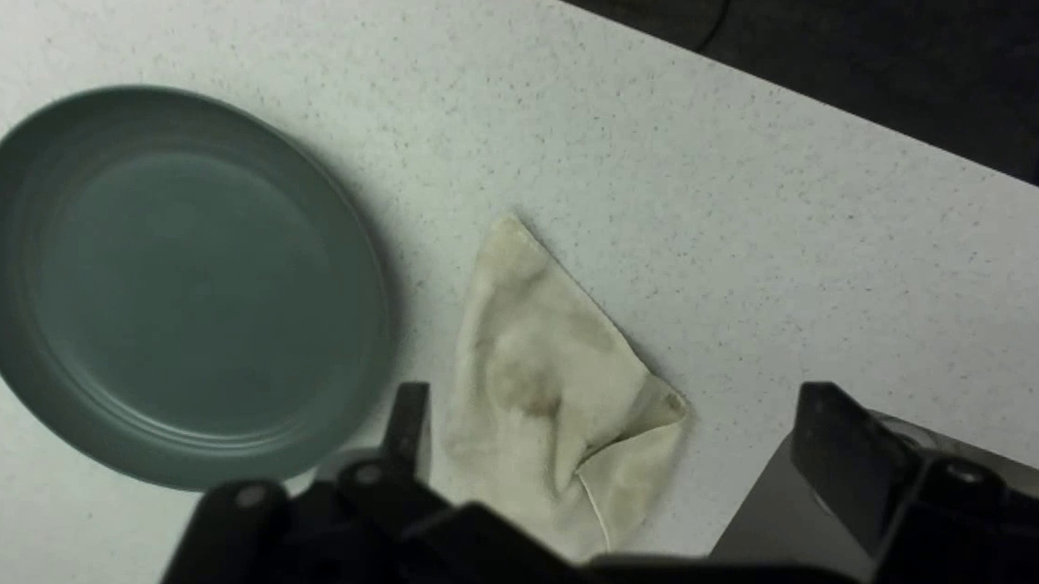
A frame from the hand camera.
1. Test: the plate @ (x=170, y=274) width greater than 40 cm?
no
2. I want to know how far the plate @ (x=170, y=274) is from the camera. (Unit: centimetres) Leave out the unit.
41.5
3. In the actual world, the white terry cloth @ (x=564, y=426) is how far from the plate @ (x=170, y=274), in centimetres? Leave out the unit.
25.7
